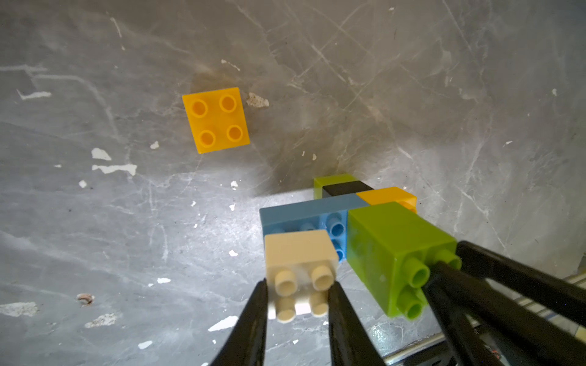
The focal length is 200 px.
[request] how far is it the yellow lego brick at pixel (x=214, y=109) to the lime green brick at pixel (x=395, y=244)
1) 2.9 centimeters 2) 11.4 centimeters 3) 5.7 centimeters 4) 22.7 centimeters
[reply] 2
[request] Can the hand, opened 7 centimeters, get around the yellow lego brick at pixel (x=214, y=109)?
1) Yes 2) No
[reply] 1
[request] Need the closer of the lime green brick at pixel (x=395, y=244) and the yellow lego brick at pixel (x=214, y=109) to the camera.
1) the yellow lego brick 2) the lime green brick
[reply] 2
